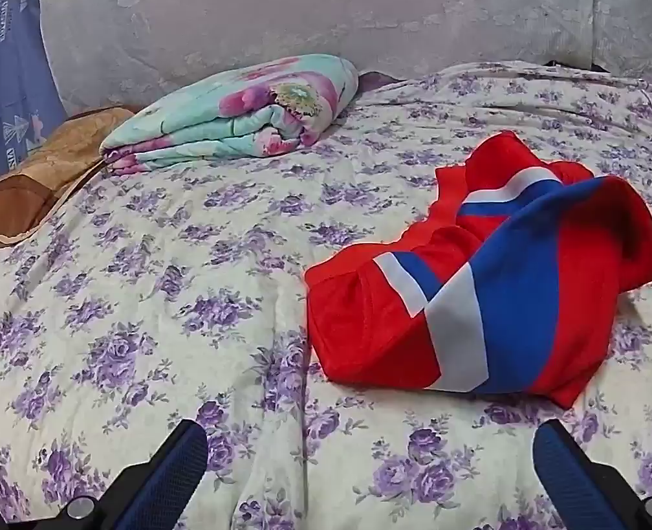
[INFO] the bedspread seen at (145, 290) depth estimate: 334 millimetres
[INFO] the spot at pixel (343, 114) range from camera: 819 millimetres
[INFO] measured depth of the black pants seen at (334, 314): not in frame
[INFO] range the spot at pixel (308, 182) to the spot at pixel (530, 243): 335 millimetres
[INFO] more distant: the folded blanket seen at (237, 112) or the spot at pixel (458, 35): the spot at pixel (458, 35)
